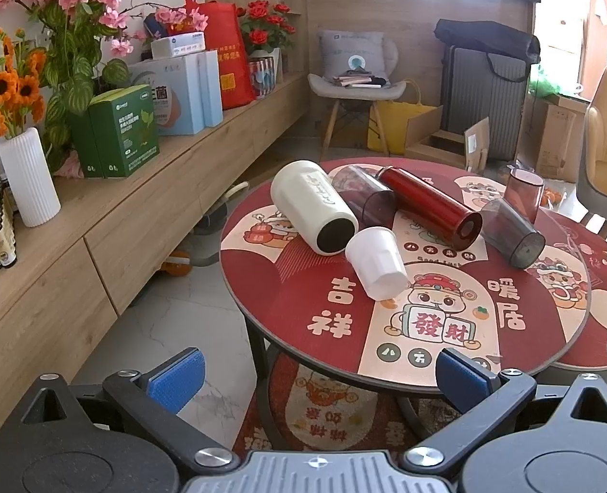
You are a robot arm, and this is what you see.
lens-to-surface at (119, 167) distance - 0.746 m.
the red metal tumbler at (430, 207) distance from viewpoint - 0.496 m.
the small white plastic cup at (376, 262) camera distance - 0.389 m.
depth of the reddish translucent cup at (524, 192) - 0.493 m.
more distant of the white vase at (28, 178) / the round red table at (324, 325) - The white vase.
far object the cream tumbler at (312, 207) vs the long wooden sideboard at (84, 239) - The long wooden sideboard.
